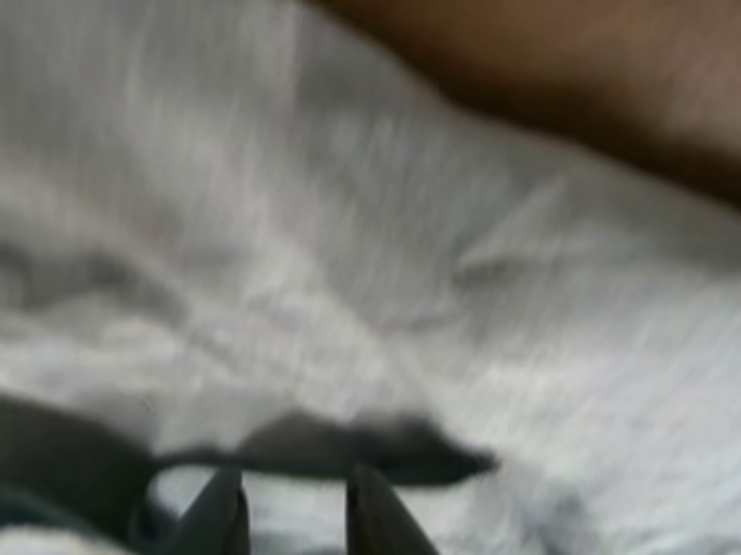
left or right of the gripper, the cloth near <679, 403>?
That's right.
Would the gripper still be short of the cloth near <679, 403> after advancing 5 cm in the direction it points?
Nope.
